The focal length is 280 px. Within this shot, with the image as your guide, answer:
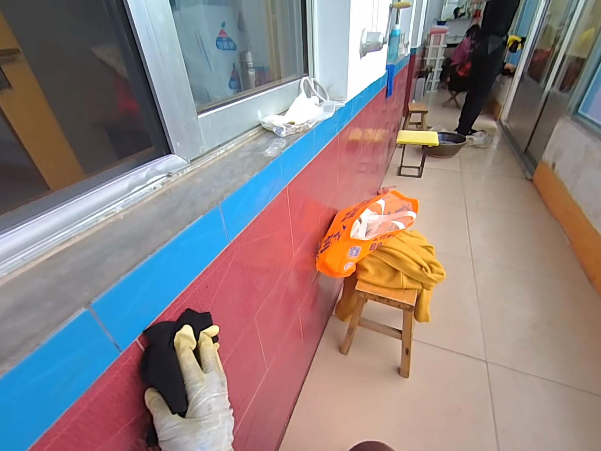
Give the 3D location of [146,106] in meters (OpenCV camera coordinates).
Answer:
(-0.246, -0.189, 0.448)

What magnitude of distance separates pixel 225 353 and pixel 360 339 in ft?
2.40

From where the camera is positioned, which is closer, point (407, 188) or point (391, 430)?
point (391, 430)

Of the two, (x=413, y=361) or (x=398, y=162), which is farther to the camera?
(x=398, y=162)

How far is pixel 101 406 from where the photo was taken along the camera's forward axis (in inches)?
11.21

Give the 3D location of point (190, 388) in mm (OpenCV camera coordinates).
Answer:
(-123, 183, 314)

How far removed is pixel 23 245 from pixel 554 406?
1362 millimetres

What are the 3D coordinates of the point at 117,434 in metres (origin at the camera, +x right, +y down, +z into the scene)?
(-0.200, 0.229, 0.307)

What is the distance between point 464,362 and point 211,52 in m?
1.44

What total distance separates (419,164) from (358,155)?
1.39m

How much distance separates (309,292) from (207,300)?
0.52 m

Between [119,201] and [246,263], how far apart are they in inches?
8.53

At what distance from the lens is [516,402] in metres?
0.90

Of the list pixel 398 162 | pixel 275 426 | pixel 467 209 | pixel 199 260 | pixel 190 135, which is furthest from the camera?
pixel 398 162

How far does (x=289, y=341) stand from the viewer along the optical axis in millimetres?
799

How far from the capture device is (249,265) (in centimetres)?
51.2

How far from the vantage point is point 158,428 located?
0.30 metres

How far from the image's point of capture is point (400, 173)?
7.671 feet

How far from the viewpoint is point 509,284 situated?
4.347 feet

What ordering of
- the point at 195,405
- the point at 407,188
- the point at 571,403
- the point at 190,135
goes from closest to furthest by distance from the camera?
the point at 195,405, the point at 190,135, the point at 571,403, the point at 407,188

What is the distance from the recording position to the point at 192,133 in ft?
1.60

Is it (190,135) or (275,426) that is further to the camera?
(275,426)

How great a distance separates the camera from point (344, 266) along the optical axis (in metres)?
0.83
